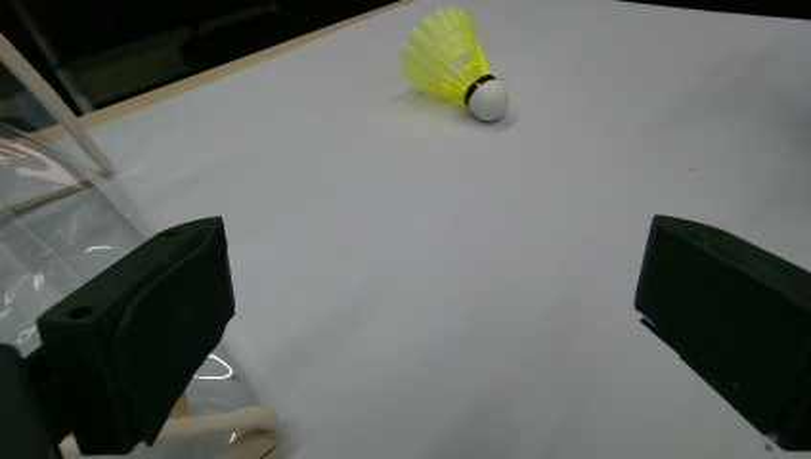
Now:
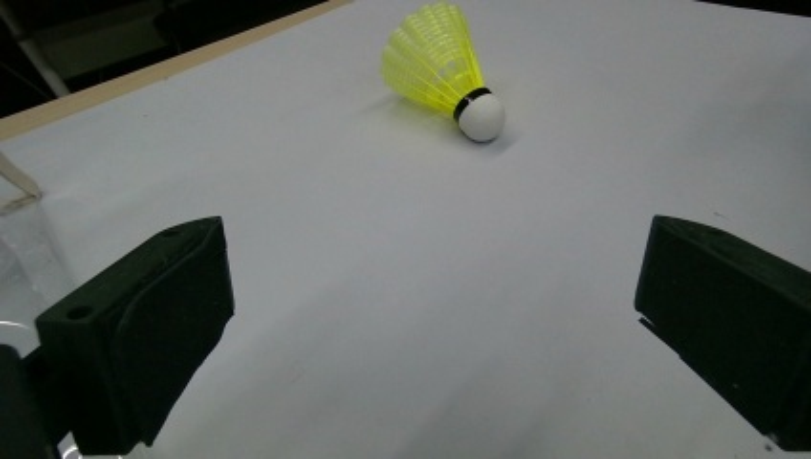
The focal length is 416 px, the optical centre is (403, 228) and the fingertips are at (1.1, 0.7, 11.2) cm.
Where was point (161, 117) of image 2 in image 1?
[210, 112]
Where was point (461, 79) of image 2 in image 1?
[470, 68]
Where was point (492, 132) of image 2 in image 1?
[498, 113]
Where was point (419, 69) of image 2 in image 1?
[434, 62]
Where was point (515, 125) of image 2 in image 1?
[518, 107]
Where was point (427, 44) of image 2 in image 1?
[440, 41]
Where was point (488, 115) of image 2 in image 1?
[494, 97]
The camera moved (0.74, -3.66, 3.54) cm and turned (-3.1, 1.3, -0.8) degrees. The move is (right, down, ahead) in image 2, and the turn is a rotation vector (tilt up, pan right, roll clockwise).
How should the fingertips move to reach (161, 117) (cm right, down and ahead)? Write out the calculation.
Same point in image 1: (210, 112)
Lens distortion: small
Without the rotation = (210, 112) rotated by (3.1, -1.3, 0.8) degrees = (197, 83)
Disparity in x = 197 - 161 = 36 px
Pixels from centre = 197 - 403 = -206 px
Depth = (focal length * move right - pixels from centre * move ahead) / disparity = (416 * 0.74 - (-206) * 3.54) / 36 = (307.84 - (-729.24)) / 36 = 1037.08 / 36 = 28.8 cm
Right of the camera ~ -16.9 cm
Down from the camera ~ -7.8 cm
From the fingertips = (right, down, depth) - fingertips = (-16.9, -7.8, 28.8) - (1.1, 0.7, 11.2) = (-18.0, -8.5, 17.6) cm
If I closed now, would that point be between the fingertips? no
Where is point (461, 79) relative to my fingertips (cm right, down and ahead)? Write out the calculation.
Same point in image 1: (470, 68)
Lens distortion: small
Without the rotation = (470, 68) rotated by (3.1, -1.3, 0.8) degrees = (464, 43)
Disparity in y = 43 - 79 = -36 px
Pixels from centre = 43 - 228 = -185 px
Depth = (focal length * move down - pixels from centre * move ahead) / disparity = (416 * (-3.66) - (-185) * 3.54) / (-36) = (-1522.56 - (-654.9)) / (-36) = -867.66 / (-36) = 24.1 cm
Right of the camera = (x - centre x) * depth / focal length = (461 - 403) * 24.1 / 416 = 3.4 cm
Down from the camera = (y - centre y) * depth / focal length = (79 - 228) * 24.1 / 416 = -8.6 cm
From the fingertips = (right, down, depth) - fingertips = (3.4, -8.6, 24.1) - (1.1, 0.7, 11.2) = (2.3, -9.3, 12.9) cm
If I closed now, would that point be between the fingertips? no
